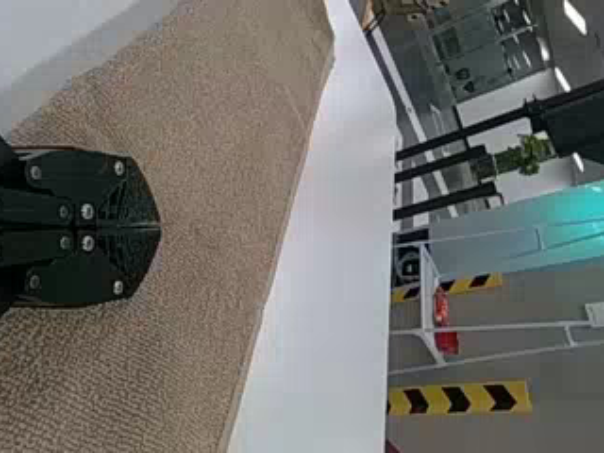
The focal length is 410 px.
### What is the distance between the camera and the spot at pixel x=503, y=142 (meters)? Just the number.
8.24

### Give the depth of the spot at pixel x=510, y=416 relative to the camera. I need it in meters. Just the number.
1.89

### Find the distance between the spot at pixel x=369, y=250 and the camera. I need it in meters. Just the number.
0.49

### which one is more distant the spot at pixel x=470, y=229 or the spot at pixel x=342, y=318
spot at pixel x=470, y=229

